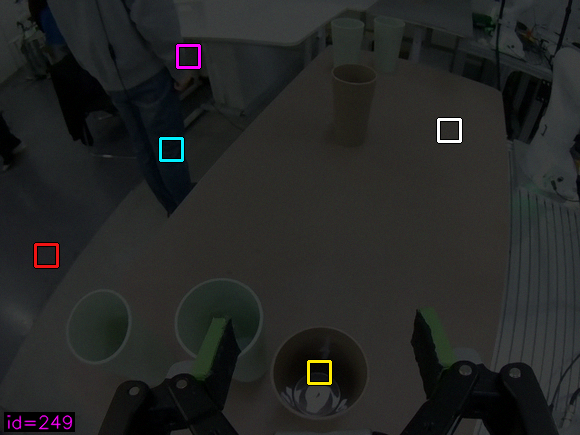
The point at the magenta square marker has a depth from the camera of 250.4 centimeters.
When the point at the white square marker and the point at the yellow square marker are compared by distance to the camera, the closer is the point at the yellow square marker.
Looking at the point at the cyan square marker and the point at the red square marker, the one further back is the point at the red square marker.
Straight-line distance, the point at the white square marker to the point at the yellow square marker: 62.8 centimeters.
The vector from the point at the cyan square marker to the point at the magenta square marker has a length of 168.8 centimeters.
